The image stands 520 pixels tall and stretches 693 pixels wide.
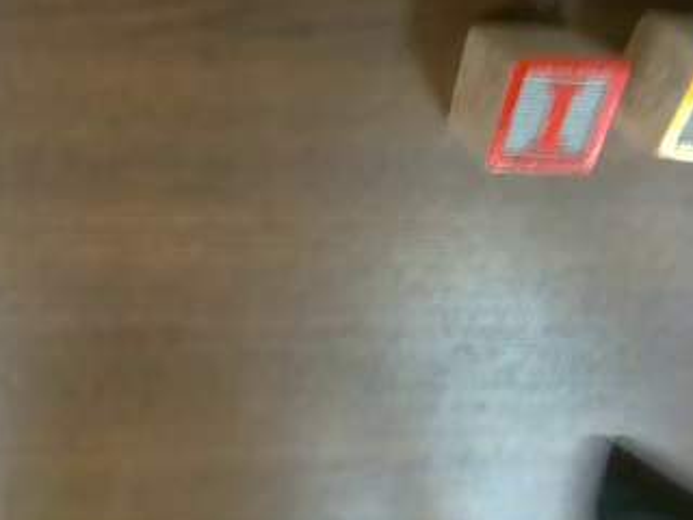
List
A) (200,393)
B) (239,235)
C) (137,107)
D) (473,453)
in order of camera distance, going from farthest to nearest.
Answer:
(473,453) > (200,393) > (239,235) > (137,107)

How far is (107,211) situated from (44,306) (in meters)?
0.043

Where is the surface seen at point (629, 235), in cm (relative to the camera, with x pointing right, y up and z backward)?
(9.3, 0.9, -25.5)

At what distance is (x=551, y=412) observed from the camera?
299 mm

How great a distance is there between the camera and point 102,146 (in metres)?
0.196

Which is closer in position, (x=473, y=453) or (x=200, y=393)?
(x=200, y=393)

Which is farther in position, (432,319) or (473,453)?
(473,453)

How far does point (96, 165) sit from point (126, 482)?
0.466 ft

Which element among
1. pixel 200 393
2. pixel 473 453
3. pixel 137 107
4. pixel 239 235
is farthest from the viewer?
pixel 473 453

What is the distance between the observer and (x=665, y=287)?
272 millimetres

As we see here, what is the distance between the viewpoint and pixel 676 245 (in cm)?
26.2

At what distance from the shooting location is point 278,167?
0.697ft

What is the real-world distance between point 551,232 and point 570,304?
0.112ft

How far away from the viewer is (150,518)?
0.292m

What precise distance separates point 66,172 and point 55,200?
10 mm

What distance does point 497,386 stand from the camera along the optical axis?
11.22 inches

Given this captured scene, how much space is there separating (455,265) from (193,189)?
9.3 cm

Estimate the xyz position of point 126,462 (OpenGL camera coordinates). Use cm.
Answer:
(-8.7, -8.1, -27.1)

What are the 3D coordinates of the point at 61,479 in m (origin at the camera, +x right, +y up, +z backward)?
(-0.114, -0.089, -0.269)

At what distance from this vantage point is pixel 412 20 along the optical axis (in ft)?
0.644

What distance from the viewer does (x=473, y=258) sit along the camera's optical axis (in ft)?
0.811

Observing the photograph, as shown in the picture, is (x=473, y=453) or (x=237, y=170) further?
(x=473, y=453)

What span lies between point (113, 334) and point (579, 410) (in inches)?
7.36
